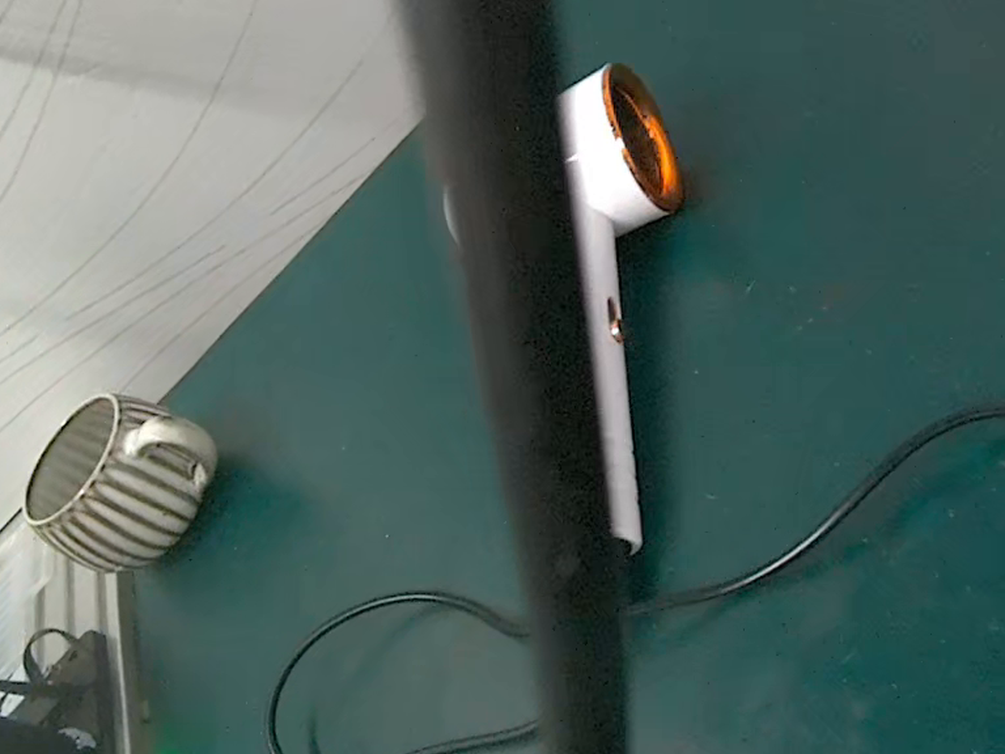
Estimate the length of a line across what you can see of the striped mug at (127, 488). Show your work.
Real size ≈ 10.9 cm
Edges: (46, 448), (191, 520)
Size in pixels = √((191 - 46)² + (520 - 448)²) = 162 px
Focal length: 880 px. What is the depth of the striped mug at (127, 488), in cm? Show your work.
Depth = focal length · real size / size in pixels = 880 · 10.9 / 162 = 59.2 cm
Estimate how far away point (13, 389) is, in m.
0.686
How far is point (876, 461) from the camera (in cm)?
34.3
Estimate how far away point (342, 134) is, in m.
0.708
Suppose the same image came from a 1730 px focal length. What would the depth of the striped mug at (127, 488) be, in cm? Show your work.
Depth = focal length · real size / size in pixels = 1730 · 10.9 / 162 = 116.4 cm
